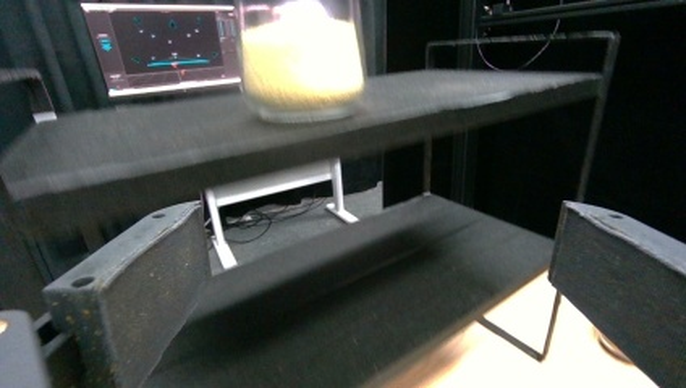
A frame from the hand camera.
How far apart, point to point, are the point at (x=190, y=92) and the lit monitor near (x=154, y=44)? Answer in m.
0.29 m

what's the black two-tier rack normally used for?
It's normally used for holding or storing items on its shelves.

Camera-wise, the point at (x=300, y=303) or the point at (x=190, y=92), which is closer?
The point at (x=300, y=303)

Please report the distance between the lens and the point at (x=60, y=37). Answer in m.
1.78 m

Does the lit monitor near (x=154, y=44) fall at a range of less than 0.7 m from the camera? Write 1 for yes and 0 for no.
0

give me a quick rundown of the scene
A black two-level shelf fills most of the view, with a clear glass container of yellowish contents on the upper level and the lower level empty. Dark gripper fingers show at the left and right edges. Behind the shelf there's a lit screen, white metal legs, some cables on the floor and dark curtains.

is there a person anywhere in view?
No, there's no person in view.

